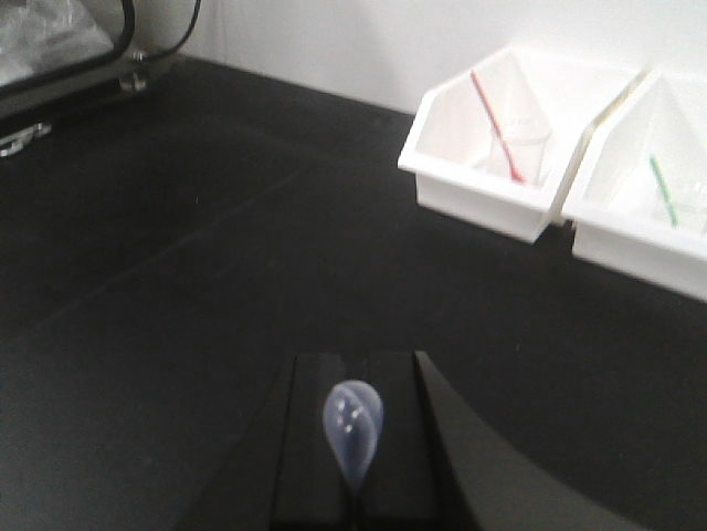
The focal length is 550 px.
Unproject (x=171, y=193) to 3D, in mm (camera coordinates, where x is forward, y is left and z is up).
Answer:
(611, 204, 64)

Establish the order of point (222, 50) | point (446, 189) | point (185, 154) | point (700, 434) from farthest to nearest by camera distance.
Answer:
point (222, 50)
point (185, 154)
point (446, 189)
point (700, 434)

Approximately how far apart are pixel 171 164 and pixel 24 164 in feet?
0.596

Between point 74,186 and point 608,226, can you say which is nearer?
point 608,226

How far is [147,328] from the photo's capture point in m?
0.433

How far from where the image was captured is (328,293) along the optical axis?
1.519 feet

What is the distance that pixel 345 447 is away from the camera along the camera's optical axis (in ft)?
0.289

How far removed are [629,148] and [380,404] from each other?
51.3 cm

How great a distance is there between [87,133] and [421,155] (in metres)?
0.491

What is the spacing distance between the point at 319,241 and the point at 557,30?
1.170 feet

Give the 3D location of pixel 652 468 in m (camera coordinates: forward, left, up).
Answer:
(0.327, -0.179, -0.131)

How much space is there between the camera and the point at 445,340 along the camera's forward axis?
0.416 metres

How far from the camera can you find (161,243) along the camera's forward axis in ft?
1.733

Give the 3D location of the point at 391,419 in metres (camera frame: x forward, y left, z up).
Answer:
(0.096, -0.007, -0.030)

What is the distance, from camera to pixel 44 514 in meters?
0.308

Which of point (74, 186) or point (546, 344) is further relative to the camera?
point (74, 186)

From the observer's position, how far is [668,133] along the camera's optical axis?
1.841 ft

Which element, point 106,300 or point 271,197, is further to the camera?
point 271,197

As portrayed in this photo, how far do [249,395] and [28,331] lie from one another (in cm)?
19.7

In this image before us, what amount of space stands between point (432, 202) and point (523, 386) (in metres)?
0.237

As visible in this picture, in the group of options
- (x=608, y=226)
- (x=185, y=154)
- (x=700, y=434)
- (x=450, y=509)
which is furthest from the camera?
(x=185, y=154)

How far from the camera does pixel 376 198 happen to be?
59.2 centimetres

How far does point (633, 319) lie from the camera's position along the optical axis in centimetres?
43.0
